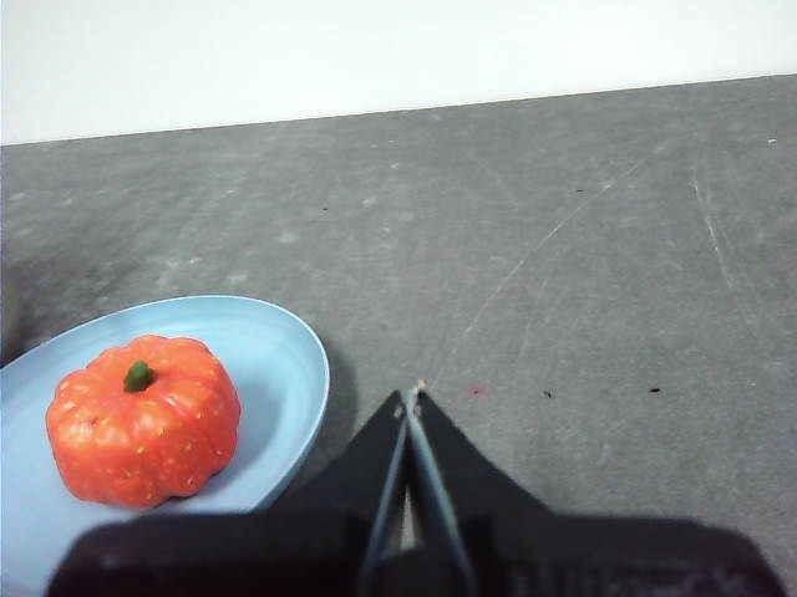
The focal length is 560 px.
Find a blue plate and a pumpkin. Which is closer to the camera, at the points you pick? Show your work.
Blue plate: pixel (272, 355), depth ≈ 33.4 cm
Pumpkin: pixel (142, 422), depth ≈ 23.2 cm
Compare the depths: 23.2 < 33.4
Closer: pumpkin
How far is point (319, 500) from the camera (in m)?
0.08
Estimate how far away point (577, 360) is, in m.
0.31
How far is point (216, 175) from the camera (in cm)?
61.6
